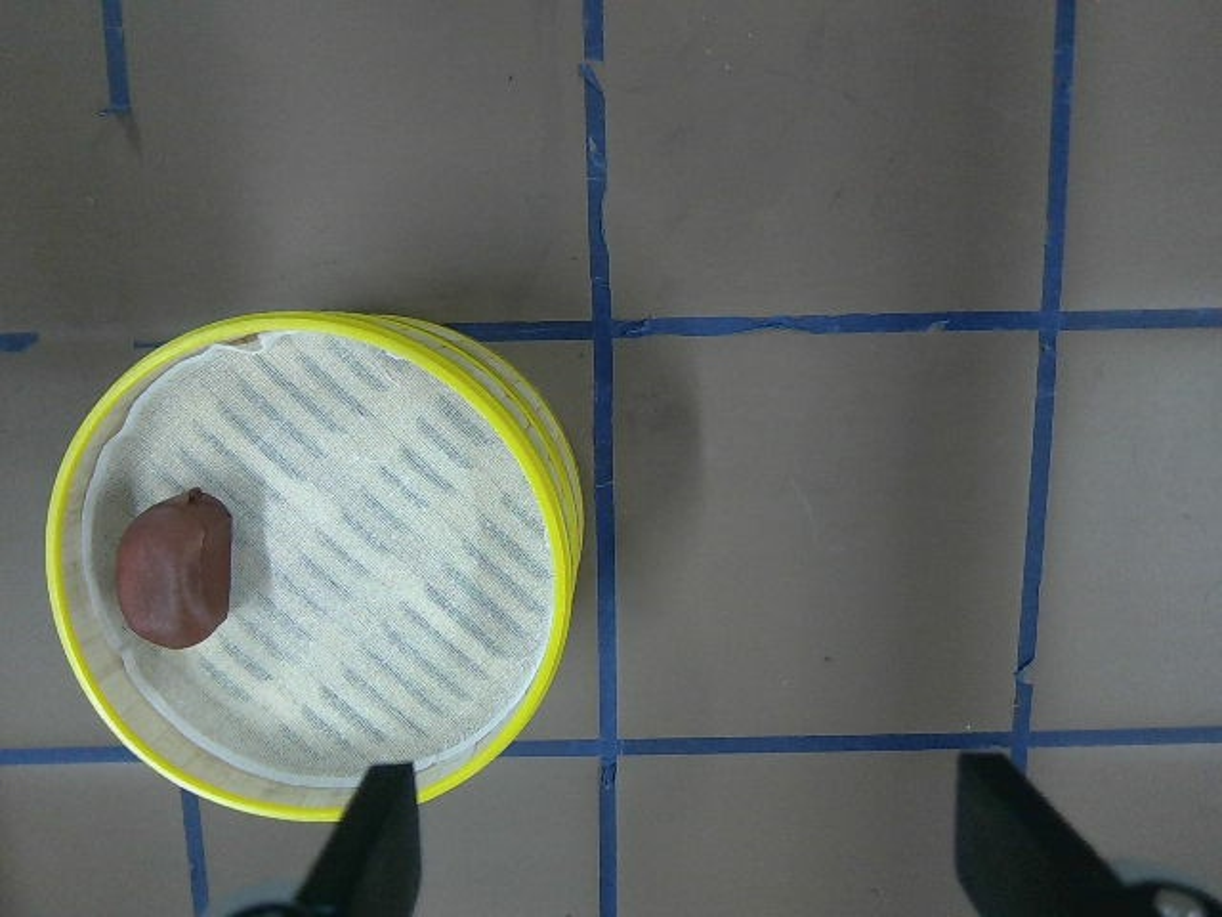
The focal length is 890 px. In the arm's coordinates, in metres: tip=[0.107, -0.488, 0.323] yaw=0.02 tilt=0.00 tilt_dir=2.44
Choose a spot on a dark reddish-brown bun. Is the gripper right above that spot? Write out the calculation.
Dark reddish-brown bun: pixel (172, 568)
Where the gripper would land: (640, 500)
Error right in the image ≈ -0.198 m
Error up in the image ≈ -0.007 m
Image right, in the arm's axes = (cos(yaw), sin(yaw)) = (cos(0.02), sin(0.02)) = (1.000, 0.020)
Image up, in the arm's axes = (-sin(yaw), cos(yaw)) = (-0.020, 1.000)
Move = error right × image right + error up × image up = -0.198 × (1.000, 0.020) + (-0.007) × (-0.020, 1.000) = (-0.198, -0.011) m
Target = tip + move = (0.107, -0.488) + (-0.198, -0.011) = (-0.091, -0.499) m
Distance to move = √((-0.198)² + (-0.011)²) = 0.198 m
Lined up (within 0.02 m)? 0.198 ≥ 0.02, so no
